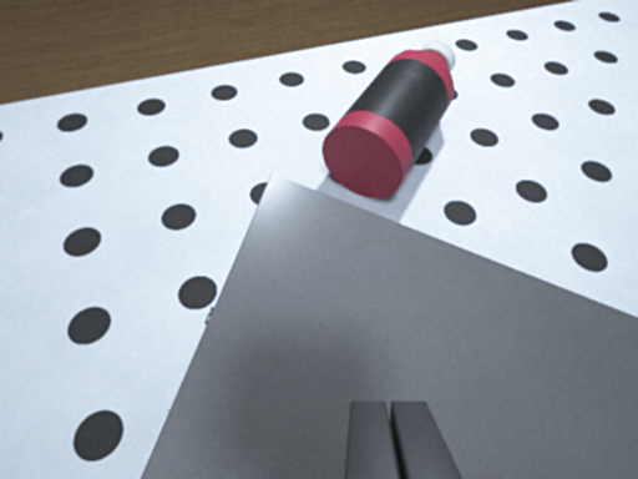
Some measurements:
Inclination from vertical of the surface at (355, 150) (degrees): 0
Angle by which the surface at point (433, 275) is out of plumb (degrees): 75
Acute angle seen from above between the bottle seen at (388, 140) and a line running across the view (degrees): 60
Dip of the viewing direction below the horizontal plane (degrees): 55
